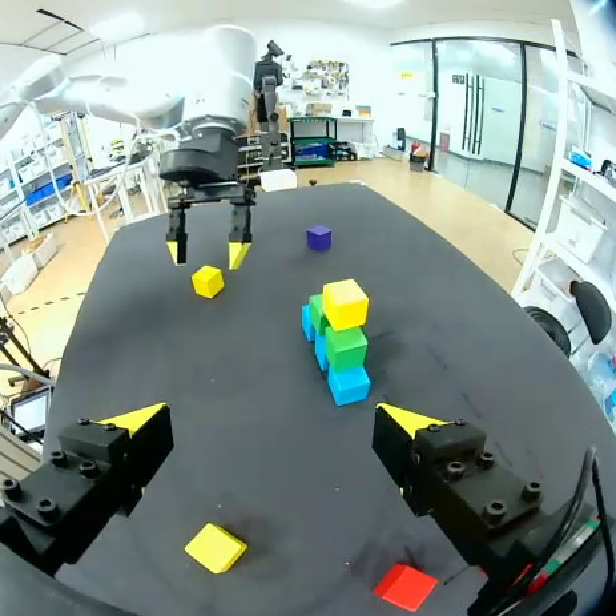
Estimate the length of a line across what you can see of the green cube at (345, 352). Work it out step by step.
Real span ≈ 3.5 cm
Edge pixels: (345, 330), (345, 369)
Apparent span = 369 - 330 = 39 px
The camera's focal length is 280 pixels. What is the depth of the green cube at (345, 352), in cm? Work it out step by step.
Distance = focal length · real span / apparent span = 280 · 3.5 / 39 = 25.1 cm
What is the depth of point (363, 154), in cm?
404.6
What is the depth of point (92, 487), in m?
0.047
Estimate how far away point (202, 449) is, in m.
0.223
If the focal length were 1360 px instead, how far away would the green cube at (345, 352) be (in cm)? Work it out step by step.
Distance = focal length · real span / apparent span = 1360 · 3.5 / 39 = 122.1 cm
